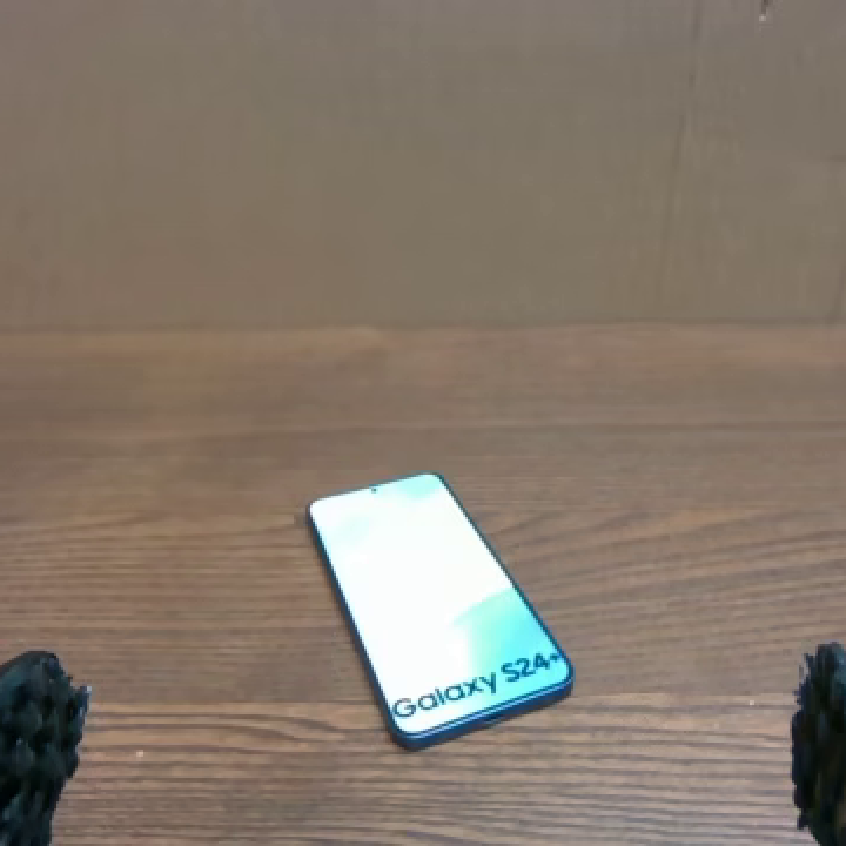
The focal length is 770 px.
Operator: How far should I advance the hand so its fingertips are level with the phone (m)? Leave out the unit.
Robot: 0.162
